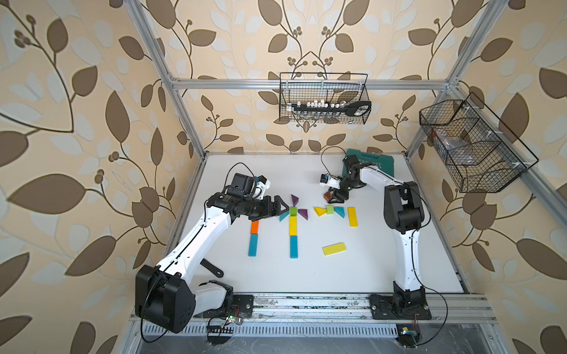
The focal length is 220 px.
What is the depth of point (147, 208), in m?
0.823
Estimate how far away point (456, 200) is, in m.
0.922
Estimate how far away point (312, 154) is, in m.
1.256
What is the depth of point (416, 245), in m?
0.630
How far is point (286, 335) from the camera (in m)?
0.710
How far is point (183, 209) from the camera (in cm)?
106.4
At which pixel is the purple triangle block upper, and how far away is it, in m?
(303, 212), 0.981 m
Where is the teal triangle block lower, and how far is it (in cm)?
(340, 211), 97.5 cm
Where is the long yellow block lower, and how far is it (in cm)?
(335, 248), 88.6 cm
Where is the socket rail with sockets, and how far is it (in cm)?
(320, 108), 83.5 cm
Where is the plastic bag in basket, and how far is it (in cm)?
(457, 150), 71.2 cm
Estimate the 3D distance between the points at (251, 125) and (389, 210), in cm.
77.7
